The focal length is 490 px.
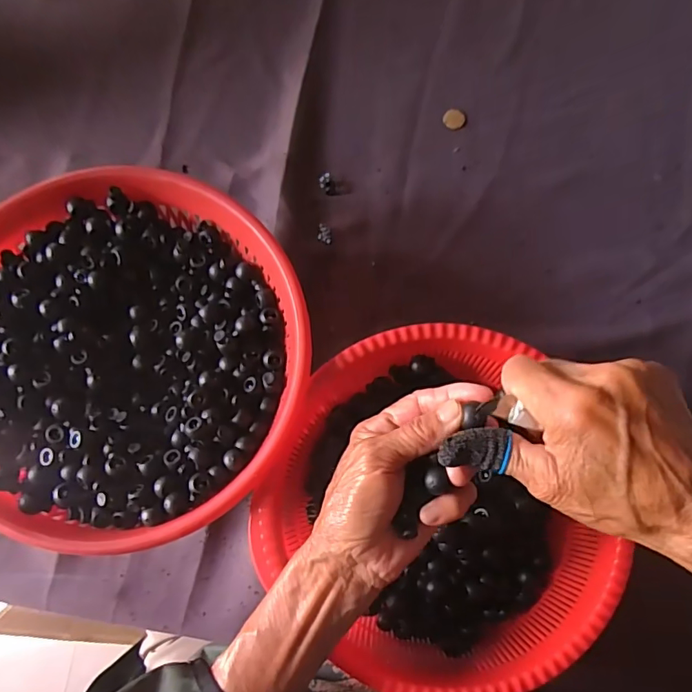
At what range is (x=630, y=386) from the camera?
0.719ft

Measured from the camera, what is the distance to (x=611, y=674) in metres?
0.40

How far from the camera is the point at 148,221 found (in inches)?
14.84

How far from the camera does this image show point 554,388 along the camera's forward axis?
0.23 metres

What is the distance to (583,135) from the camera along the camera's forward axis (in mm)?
504

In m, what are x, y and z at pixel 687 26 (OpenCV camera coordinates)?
(0.331, -0.302, 0.546)

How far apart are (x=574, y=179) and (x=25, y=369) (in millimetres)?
484

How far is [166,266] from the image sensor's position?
0.37m

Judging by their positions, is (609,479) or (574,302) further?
(574,302)

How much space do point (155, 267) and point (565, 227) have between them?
35.5cm

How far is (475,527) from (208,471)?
0.19 metres

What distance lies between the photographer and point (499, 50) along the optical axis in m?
0.53

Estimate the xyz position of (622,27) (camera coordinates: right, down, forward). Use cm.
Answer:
(26.7, -30.0, 54.2)

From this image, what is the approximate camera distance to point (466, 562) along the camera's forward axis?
1.089 feet

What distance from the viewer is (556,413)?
223 mm

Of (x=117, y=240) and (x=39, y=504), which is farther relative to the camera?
(x=117, y=240)

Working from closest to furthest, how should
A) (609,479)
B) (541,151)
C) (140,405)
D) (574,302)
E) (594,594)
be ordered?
(609,479) → (594,594) → (140,405) → (574,302) → (541,151)

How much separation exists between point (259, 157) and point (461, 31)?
23.7cm

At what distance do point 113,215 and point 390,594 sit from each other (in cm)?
33.6

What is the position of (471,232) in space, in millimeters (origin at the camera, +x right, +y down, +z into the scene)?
(110, -96, 463)

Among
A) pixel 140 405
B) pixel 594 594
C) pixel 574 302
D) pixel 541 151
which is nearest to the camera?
pixel 594 594

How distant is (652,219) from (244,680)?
500 mm
